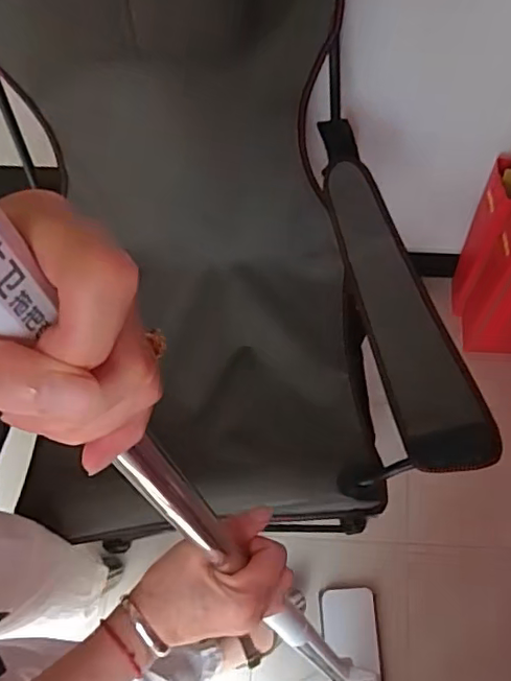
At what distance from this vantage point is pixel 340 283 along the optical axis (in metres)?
1.04

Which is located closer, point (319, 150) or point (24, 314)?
point (24, 314)

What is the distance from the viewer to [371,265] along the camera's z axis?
3.009 feet

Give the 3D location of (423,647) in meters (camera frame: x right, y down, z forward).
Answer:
(0.325, 0.592, 1.079)

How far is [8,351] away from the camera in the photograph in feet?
0.58

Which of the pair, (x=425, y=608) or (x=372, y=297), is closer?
(x=372, y=297)

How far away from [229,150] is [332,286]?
0.28 meters

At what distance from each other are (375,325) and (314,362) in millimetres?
179

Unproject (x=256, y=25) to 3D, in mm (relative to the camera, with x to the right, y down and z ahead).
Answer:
(5, -402, 795)

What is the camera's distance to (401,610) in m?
1.11

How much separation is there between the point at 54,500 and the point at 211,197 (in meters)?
0.54

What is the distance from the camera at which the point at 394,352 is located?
857 mm

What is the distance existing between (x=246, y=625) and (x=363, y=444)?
1.828ft

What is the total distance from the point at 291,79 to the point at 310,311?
374mm

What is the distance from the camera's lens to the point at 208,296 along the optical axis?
1.08 m

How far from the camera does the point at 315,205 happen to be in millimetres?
1003

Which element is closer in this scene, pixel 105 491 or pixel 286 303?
pixel 105 491

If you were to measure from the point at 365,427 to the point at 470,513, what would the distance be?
38.2cm

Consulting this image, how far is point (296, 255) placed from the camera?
3.474 ft

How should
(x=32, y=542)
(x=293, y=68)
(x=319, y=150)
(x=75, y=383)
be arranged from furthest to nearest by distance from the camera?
1. (x=319, y=150)
2. (x=293, y=68)
3. (x=32, y=542)
4. (x=75, y=383)

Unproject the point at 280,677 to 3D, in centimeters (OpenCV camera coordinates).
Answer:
(4.7, 63.0, 106.2)

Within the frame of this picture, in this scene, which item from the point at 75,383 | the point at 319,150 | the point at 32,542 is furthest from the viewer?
the point at 319,150

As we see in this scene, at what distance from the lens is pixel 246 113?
90.4 centimetres
